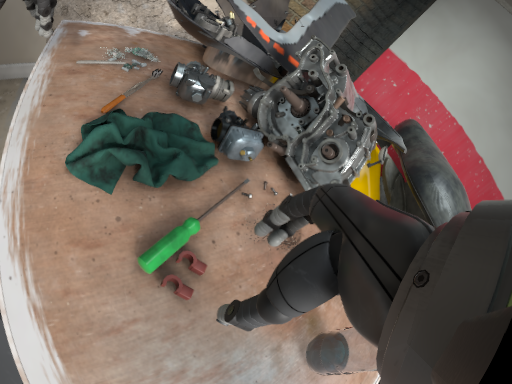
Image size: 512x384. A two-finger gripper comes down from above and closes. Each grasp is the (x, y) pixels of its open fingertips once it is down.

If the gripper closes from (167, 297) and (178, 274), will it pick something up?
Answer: Yes

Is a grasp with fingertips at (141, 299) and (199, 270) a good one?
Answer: No

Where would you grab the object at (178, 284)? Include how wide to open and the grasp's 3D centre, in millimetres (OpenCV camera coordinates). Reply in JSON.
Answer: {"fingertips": [[167, 302], [184, 274]], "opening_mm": 35, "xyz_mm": [-76, 92, 191]}

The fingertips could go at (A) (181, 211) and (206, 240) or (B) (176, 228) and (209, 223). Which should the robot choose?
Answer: A

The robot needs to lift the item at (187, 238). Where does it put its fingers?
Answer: [[197, 207], [212, 224]]

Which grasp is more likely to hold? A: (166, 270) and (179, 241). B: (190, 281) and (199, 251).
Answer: B

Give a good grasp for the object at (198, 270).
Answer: [[186, 276], [198, 253]]

